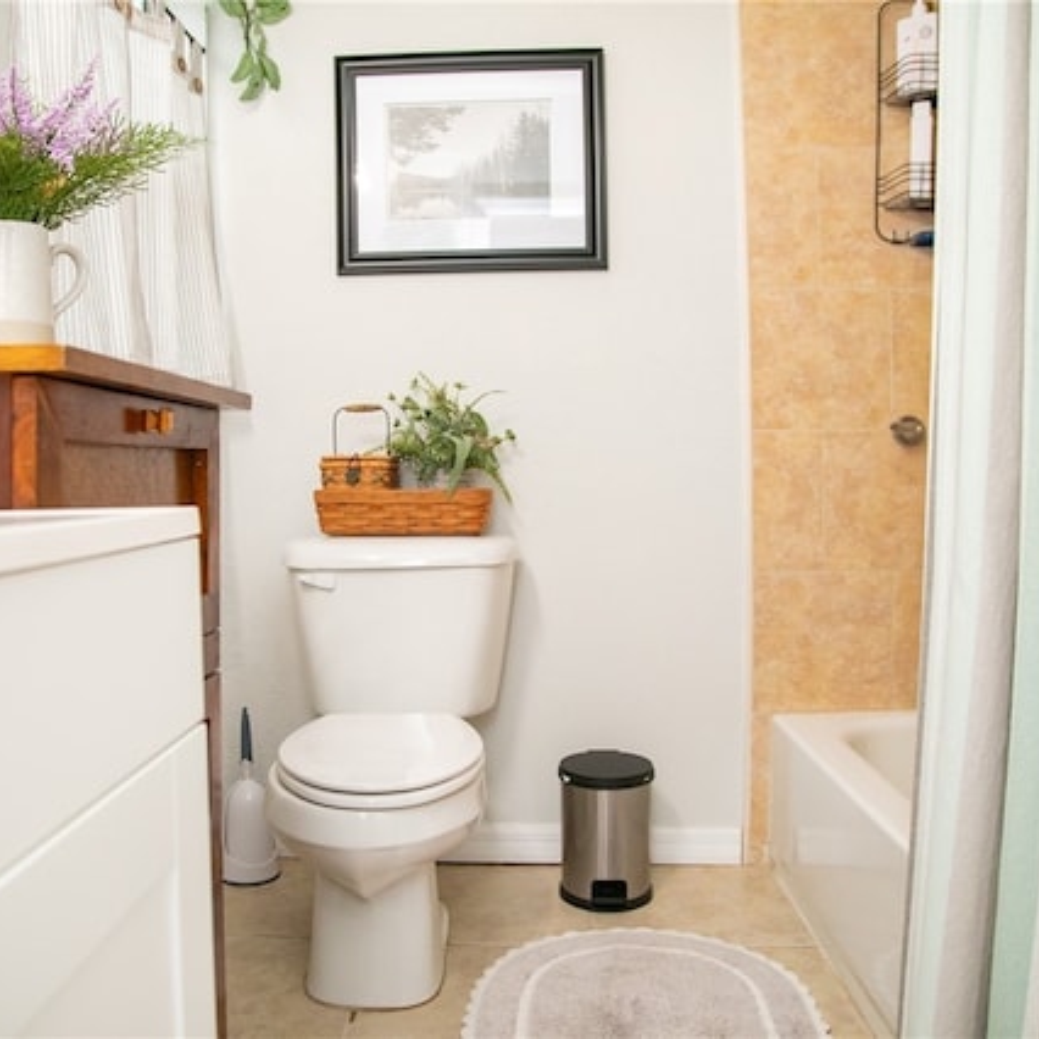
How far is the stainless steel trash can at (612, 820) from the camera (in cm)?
208.6
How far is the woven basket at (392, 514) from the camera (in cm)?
210.2
